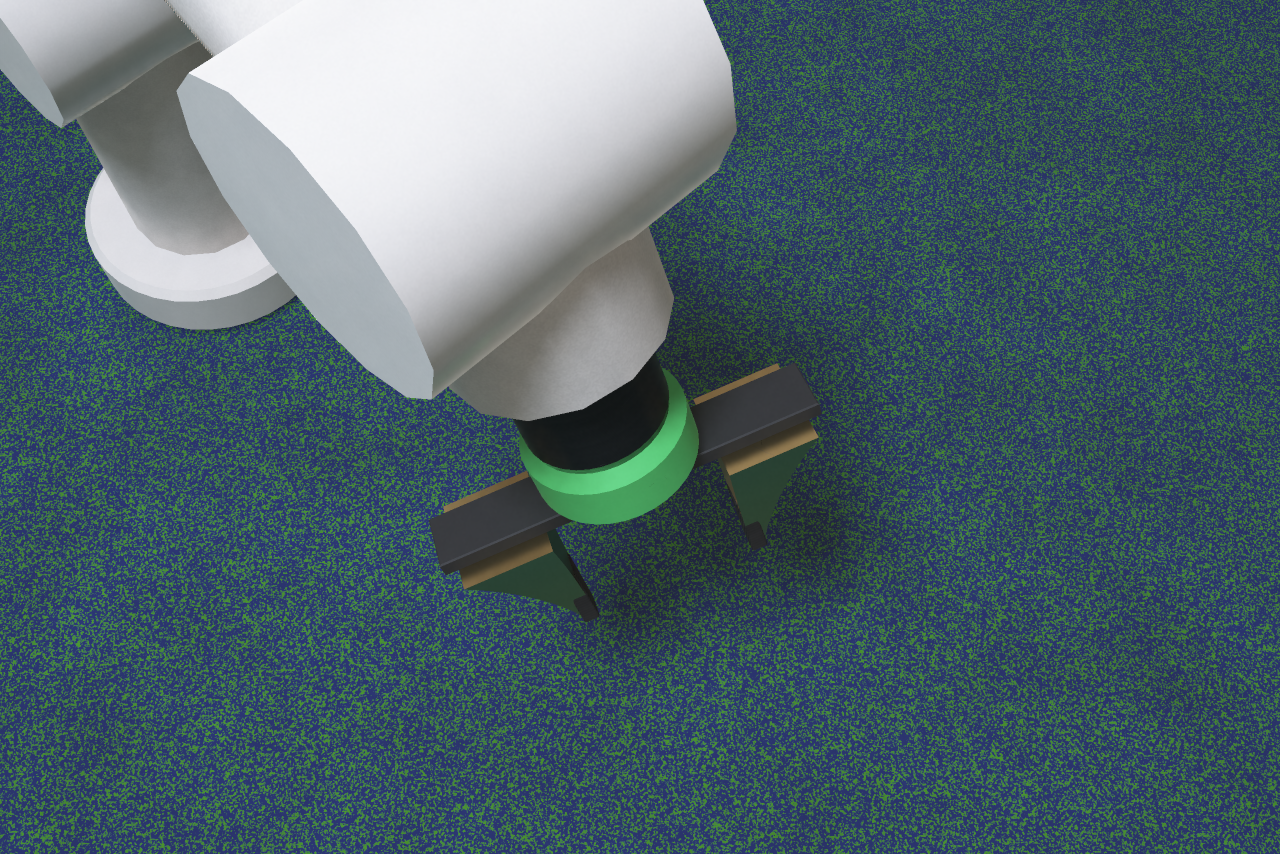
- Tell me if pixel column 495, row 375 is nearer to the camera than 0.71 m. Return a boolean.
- True
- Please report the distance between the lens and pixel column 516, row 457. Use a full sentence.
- The camera sees pixel column 516, row 457 at a depth of 0.631 m.
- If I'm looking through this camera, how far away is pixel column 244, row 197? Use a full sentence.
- The range from the camera to pixel column 244, row 197 is 0.311 m.
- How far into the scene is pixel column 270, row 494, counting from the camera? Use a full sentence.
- The distance between the camera and pixel column 270, row 494 comes out to 0.618 m.
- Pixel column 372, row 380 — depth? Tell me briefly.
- The camera depth at pixel column 372, row 380 is 0.648 m.
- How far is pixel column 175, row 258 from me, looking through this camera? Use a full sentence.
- Measured from the camera, pixel column 175, row 258 is 0.636 m away.
